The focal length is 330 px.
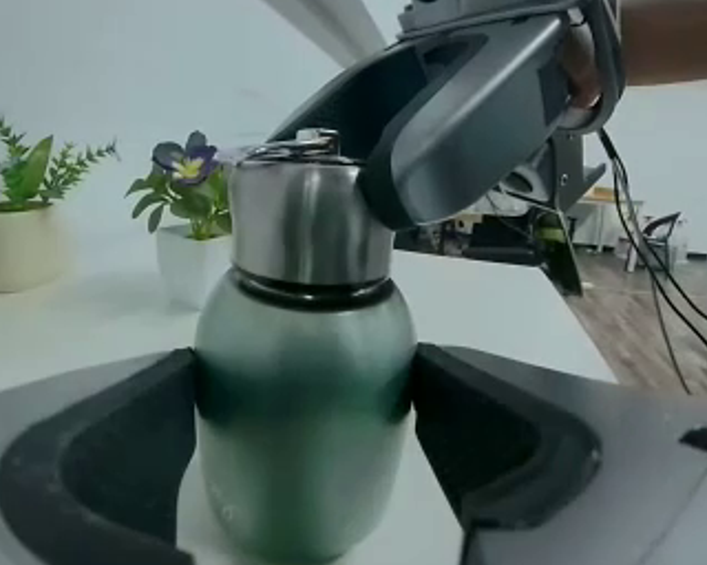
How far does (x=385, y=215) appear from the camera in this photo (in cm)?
7.6

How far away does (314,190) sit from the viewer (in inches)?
2.84

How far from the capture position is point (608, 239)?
139.92 inches

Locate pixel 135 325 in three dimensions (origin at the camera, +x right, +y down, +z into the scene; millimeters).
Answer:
(-175, 44, 245)

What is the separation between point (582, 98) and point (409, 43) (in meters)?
0.090

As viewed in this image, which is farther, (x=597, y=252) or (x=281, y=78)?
(x=597, y=252)

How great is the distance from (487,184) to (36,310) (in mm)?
347

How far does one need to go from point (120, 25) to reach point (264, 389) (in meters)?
0.579

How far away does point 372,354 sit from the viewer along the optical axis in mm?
84

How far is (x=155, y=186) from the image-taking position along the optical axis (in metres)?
0.237

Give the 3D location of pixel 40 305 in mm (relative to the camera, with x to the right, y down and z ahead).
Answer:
(-278, 40, 233)

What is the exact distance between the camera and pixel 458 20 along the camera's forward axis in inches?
4.85

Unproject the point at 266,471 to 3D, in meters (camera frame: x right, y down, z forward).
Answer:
(-0.022, 0.052, 0.087)

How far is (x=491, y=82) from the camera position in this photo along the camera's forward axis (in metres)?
0.079

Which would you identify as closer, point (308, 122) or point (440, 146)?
point (440, 146)

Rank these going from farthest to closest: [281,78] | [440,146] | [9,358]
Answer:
[281,78] → [9,358] → [440,146]

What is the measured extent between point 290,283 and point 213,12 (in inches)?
28.53

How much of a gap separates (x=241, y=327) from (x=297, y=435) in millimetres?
30

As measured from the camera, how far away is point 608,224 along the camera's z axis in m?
3.512

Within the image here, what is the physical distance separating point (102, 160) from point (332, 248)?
513 mm

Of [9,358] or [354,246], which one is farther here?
[9,358]

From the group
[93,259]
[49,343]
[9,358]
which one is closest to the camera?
[9,358]

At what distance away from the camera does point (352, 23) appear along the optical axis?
3.342ft
